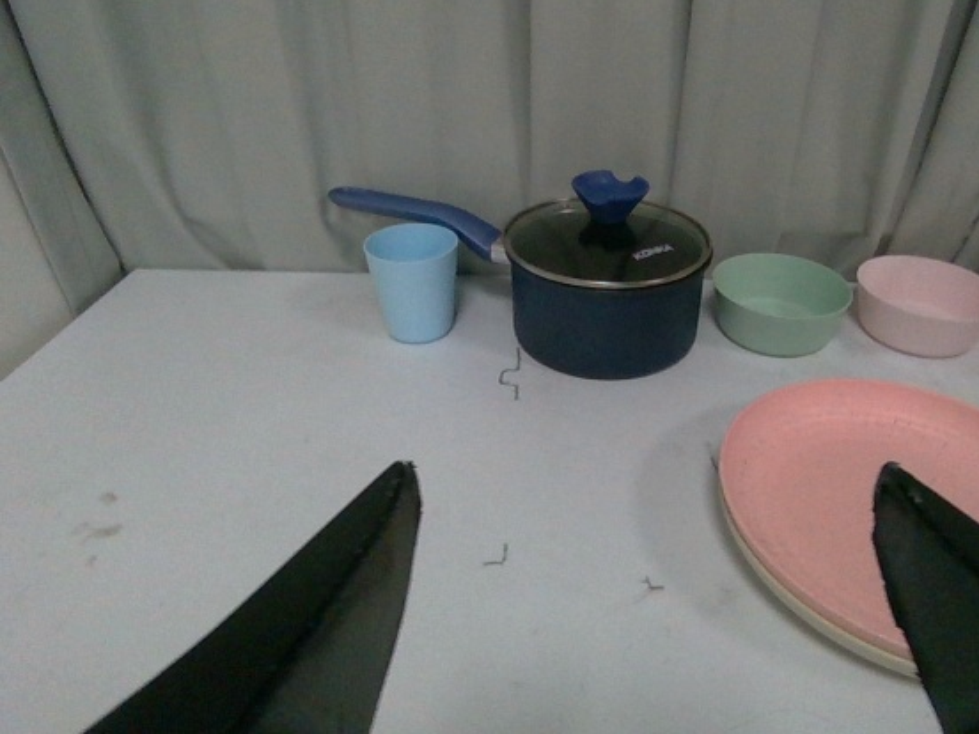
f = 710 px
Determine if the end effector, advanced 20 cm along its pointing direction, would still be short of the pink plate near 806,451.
yes
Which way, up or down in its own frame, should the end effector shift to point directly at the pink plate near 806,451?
down
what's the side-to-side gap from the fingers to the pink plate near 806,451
right: 152 mm
